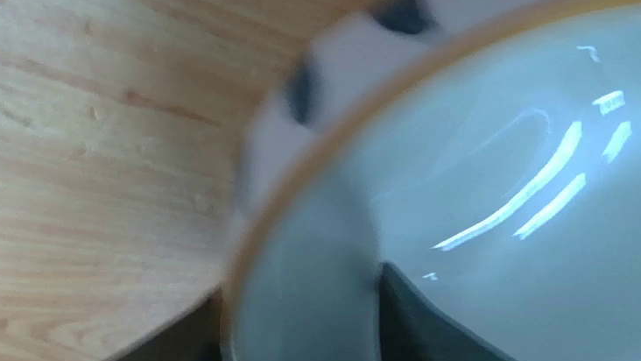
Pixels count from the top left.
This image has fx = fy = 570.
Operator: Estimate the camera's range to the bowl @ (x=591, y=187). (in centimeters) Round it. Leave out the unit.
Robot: 14
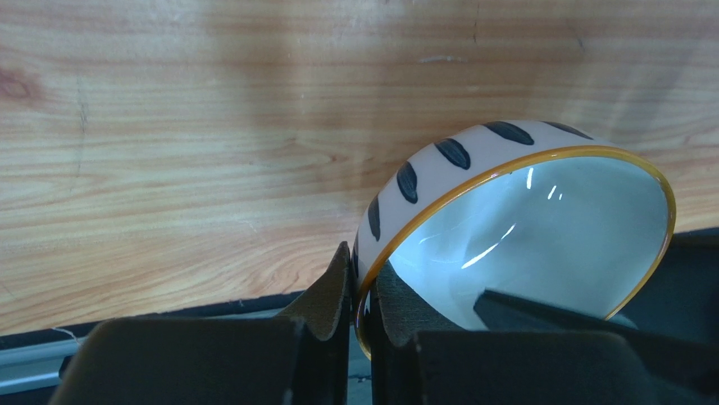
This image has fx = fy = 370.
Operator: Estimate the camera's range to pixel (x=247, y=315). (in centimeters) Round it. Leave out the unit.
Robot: 20
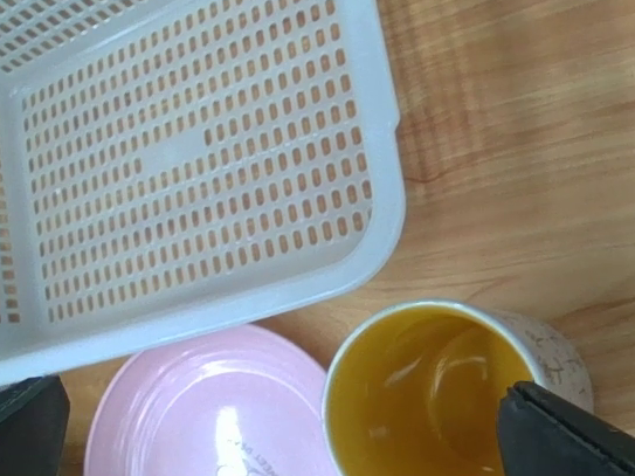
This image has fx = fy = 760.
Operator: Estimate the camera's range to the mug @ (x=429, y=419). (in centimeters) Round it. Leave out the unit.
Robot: 38
